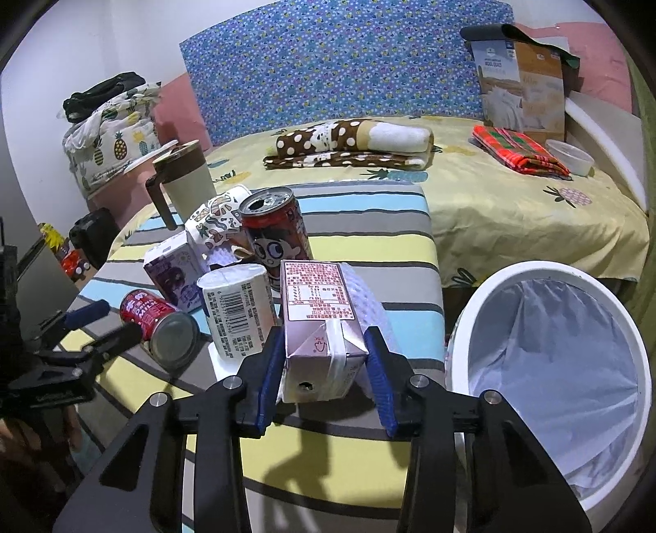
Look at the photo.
- Going by depth from the camera, is pixel column 323, row 307 the nearer one relative to pixel column 138, row 140? Write 1 for yes and 0 for no.
- 1
- At what distance from the camera does pixel column 486, row 449 appear? No need to be exact.
- 5 centimetres
- Does the camera see pixel column 481, row 256 from a shorter distance than pixel column 127, row 136? Write 1 for yes and 0 for no.
- 1
